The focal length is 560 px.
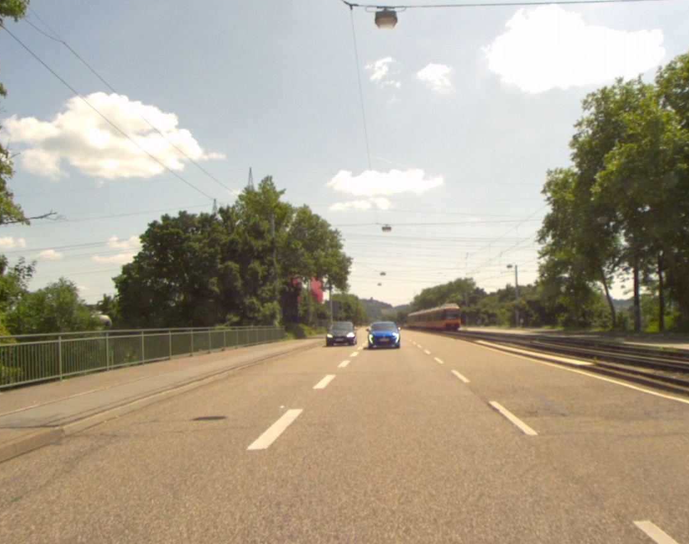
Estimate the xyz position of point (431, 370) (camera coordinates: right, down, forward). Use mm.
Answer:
(2827, 3192, 17617)

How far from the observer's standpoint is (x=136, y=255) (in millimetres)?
47173

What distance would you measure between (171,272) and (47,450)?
143 ft

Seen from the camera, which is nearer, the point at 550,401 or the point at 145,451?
the point at 145,451

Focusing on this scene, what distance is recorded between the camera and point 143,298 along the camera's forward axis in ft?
150

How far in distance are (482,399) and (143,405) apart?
6.61 m

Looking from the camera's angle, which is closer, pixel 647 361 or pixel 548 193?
pixel 647 361

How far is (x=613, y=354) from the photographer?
73.6 feet

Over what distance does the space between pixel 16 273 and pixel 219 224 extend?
2556 cm

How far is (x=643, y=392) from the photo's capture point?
35.4 feet

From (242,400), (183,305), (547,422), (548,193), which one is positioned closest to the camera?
(547,422)

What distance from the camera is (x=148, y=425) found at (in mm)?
9496

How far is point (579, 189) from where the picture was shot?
44.9 meters

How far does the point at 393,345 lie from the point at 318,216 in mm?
28657

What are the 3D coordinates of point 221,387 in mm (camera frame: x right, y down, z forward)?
(-3106, 3010, 14490)

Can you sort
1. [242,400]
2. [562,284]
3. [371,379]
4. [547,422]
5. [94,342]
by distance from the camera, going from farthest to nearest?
1. [562,284]
2. [94,342]
3. [371,379]
4. [242,400]
5. [547,422]

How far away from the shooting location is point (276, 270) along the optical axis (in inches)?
1918

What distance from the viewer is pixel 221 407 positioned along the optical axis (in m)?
11.3

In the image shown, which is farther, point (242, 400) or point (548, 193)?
point (548, 193)

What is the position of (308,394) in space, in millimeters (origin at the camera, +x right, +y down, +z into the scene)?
(-769, 2784, 12516)

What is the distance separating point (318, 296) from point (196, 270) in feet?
108

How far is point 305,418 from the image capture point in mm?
9443

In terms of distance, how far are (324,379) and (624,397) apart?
7.78 m
